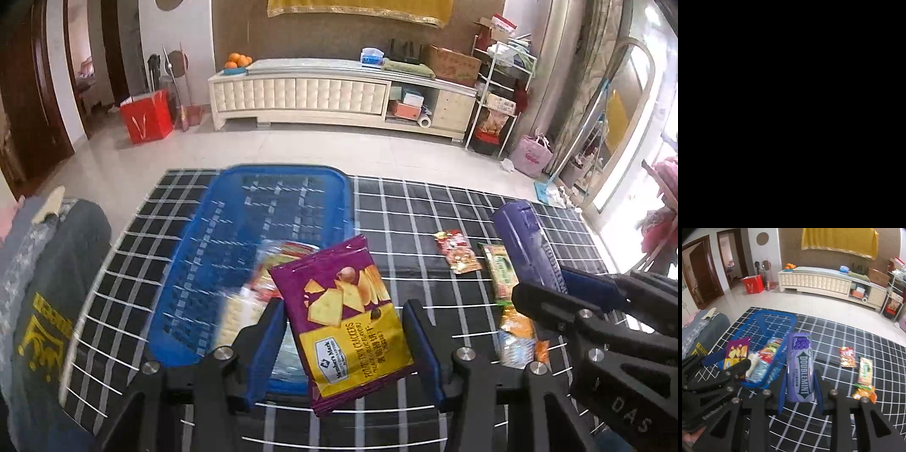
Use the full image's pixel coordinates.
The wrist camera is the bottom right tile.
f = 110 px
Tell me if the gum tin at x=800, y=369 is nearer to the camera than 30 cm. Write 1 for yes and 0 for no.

1

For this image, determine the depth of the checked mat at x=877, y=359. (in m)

0.332 m

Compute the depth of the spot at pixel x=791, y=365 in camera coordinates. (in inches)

4.2 in

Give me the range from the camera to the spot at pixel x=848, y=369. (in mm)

326 mm

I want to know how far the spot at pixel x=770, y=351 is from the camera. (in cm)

36.7 cm

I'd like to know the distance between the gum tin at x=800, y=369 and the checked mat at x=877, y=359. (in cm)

40.9 cm

